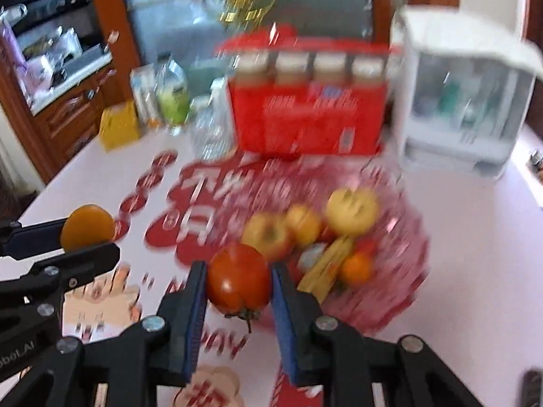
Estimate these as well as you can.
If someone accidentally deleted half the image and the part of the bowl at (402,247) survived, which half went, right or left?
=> left
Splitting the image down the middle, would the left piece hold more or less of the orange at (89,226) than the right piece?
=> more
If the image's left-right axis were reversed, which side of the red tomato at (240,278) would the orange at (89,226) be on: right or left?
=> right
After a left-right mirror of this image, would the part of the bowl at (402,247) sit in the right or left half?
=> left
